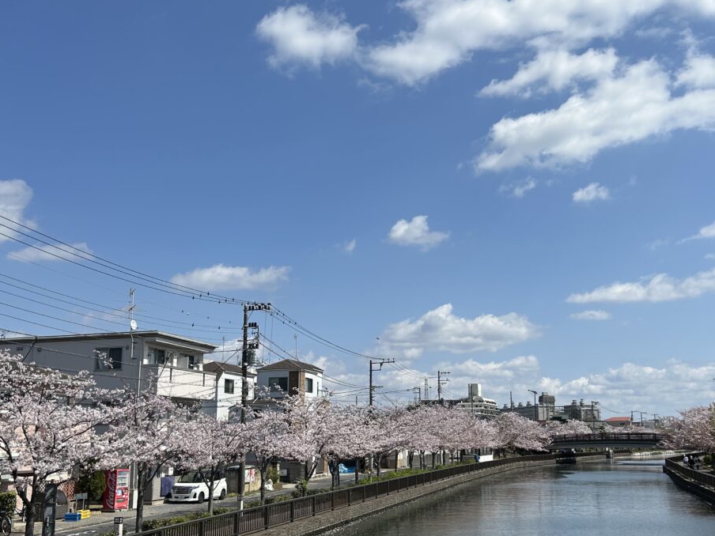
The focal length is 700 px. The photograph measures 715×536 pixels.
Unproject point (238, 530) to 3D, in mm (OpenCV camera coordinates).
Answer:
(-4884, 10818, 28498)

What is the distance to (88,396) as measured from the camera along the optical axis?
26.3 metres

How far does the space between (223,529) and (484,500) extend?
3468 cm

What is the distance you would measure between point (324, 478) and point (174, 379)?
25.7 metres

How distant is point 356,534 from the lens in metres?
37.6

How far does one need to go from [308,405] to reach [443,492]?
62.6 feet

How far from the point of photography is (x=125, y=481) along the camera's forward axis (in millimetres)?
37576

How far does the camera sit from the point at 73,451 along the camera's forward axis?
20182 mm

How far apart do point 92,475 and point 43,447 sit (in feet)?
64.5

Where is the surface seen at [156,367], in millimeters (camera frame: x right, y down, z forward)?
(-12973, 6464, 45480)

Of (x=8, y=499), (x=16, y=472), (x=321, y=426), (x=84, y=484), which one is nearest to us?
(x=16, y=472)

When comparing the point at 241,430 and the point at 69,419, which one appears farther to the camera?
the point at 241,430

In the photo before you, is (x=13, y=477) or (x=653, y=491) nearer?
(x=13, y=477)

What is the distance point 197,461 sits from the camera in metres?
32.3

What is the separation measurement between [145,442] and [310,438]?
1954cm

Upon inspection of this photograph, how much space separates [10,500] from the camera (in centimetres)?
3051

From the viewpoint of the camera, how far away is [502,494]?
62.9 m

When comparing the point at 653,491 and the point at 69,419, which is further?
the point at 653,491

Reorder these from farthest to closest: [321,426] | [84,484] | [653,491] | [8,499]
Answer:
[653,491] > [321,426] > [84,484] > [8,499]

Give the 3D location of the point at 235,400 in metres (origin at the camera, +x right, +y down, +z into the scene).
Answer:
(-10.85, 11.85, 62.30)

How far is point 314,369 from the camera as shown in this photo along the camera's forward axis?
74592 millimetres

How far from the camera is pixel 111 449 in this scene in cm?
2184

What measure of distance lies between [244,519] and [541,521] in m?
22.0
